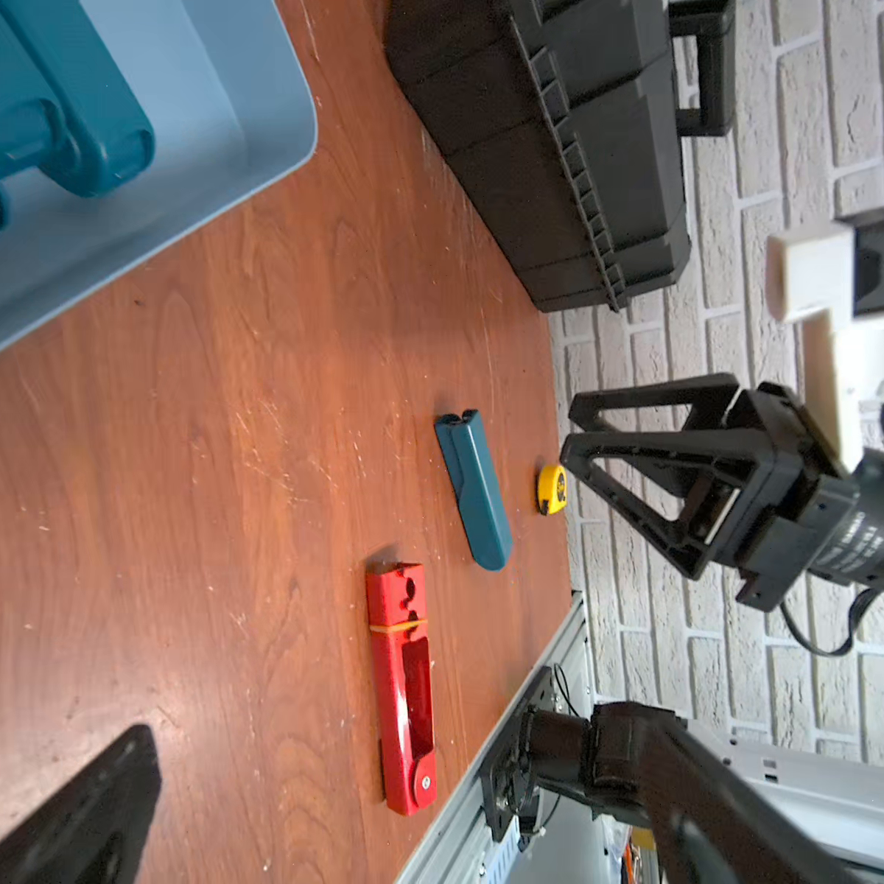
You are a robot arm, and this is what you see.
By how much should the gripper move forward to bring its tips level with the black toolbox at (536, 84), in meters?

0.372 meters

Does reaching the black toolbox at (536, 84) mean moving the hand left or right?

right

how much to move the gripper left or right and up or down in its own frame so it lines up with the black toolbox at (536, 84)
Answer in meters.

0.095 meters to the right; 0.150 meters up

